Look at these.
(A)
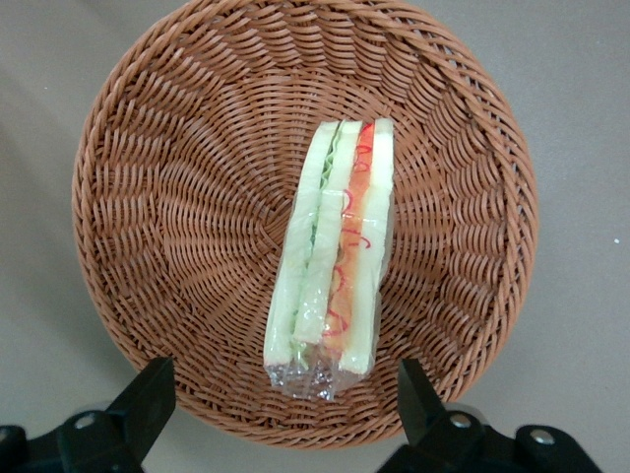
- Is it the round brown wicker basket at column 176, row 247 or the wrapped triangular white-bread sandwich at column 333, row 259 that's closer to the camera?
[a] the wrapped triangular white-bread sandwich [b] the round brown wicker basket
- a
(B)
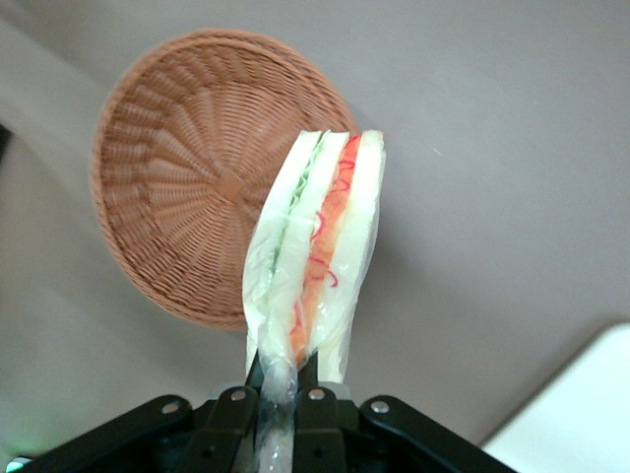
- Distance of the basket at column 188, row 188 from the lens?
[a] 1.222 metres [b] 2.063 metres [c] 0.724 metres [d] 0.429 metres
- d
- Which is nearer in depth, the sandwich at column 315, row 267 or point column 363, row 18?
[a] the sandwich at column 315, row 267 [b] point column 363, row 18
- a
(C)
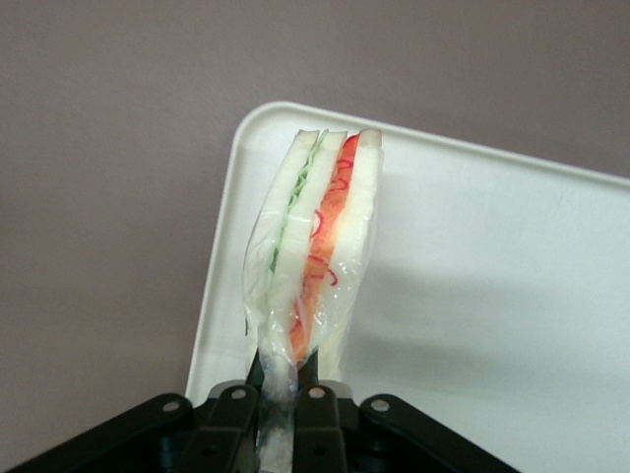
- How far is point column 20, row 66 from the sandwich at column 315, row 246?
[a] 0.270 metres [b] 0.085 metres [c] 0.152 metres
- a
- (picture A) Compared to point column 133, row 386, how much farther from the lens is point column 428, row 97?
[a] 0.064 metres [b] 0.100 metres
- b
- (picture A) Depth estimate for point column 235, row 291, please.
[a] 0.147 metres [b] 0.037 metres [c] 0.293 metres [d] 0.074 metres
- c
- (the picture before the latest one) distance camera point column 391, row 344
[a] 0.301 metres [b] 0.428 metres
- b
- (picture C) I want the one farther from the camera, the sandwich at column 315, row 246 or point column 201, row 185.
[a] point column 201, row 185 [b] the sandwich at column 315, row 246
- a
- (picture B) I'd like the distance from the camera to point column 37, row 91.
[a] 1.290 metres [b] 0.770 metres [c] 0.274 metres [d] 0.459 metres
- d
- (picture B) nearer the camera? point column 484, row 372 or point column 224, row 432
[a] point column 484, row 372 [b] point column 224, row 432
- b
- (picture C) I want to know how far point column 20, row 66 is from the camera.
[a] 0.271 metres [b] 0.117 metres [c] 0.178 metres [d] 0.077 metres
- a
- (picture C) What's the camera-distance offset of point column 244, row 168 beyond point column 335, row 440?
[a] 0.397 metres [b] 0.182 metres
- b
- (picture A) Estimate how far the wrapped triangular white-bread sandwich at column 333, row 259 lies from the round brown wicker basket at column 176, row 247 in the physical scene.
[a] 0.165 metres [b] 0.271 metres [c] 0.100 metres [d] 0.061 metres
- a
